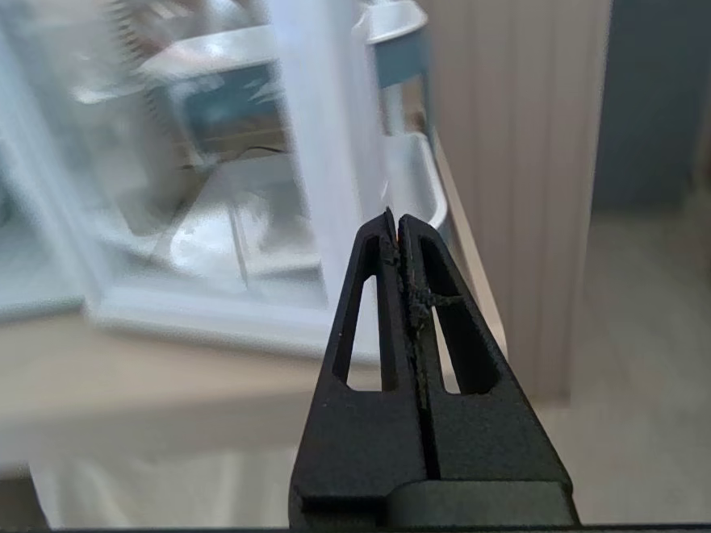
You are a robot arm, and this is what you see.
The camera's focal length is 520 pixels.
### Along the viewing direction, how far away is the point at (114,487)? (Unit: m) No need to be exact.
0.8

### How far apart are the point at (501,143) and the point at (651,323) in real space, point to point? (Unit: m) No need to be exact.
0.9

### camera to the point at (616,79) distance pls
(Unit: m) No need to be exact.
1.8

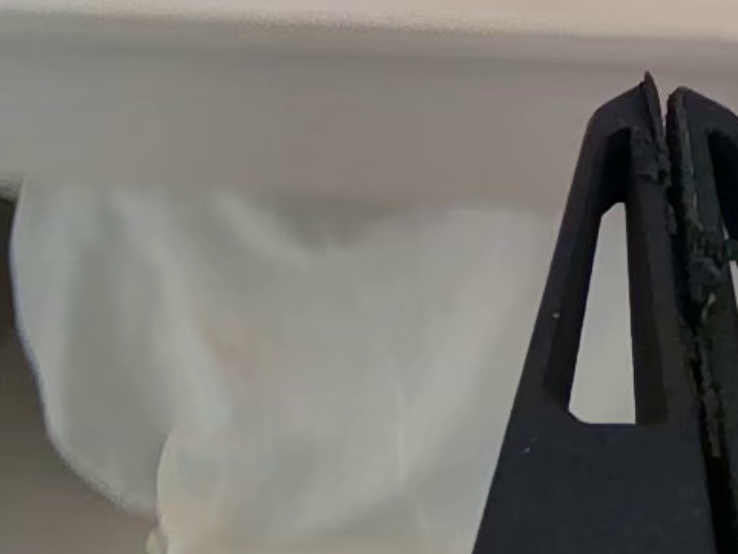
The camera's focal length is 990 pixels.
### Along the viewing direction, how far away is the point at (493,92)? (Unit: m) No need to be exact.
0.4

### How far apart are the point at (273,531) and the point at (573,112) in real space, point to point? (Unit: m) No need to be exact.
0.5

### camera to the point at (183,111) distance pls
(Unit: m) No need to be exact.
0.4

